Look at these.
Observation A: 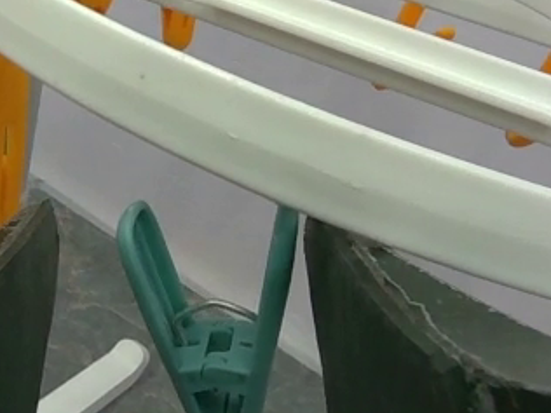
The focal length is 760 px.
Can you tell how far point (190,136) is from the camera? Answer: 4.8 inches
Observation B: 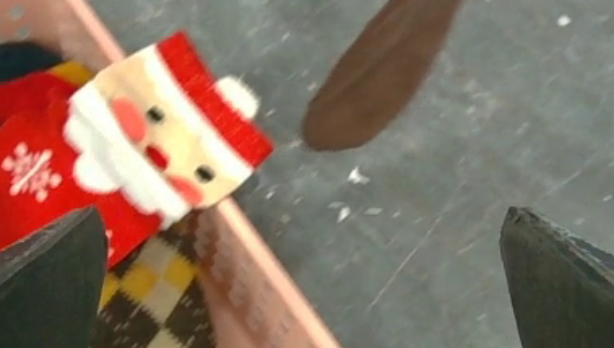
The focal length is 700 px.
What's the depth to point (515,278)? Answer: 5.6 inches
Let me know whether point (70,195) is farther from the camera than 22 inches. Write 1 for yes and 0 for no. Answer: 0
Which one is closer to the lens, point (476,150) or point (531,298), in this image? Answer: point (531,298)
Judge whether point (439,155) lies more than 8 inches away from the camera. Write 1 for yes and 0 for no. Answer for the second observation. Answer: 1
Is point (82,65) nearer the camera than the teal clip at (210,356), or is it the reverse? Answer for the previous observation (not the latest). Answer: point (82,65)
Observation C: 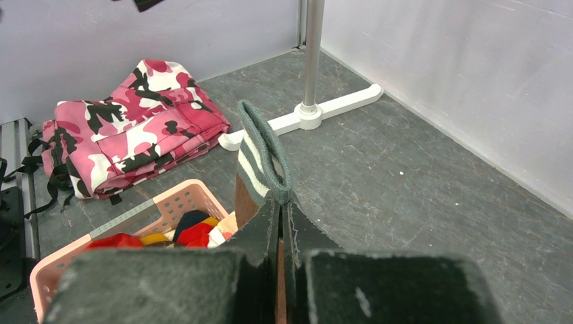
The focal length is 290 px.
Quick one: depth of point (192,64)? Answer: 29.5 inches
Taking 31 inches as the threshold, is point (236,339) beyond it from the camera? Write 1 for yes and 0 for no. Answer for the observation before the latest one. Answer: 0
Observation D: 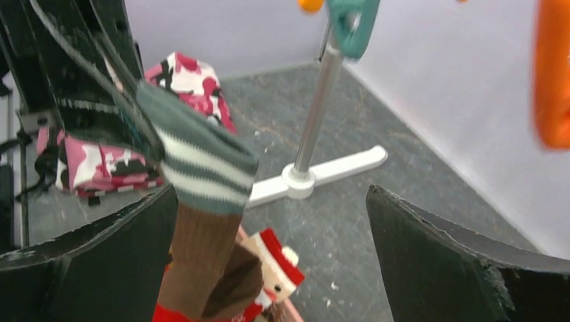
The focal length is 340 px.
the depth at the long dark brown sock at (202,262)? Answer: 8.7 inches
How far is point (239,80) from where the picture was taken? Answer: 30.3 inches
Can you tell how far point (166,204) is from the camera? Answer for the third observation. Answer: 15.4 inches
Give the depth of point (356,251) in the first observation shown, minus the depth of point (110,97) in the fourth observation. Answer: -3.0 inches
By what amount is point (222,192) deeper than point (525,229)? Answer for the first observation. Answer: 25.8 inches
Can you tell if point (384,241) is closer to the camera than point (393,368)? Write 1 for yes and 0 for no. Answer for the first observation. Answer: 0
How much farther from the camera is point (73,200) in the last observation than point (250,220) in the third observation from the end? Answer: 4.4 inches
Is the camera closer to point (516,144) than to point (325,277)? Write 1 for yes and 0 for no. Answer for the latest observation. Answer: 0
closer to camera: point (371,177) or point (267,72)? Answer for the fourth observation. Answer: point (371,177)
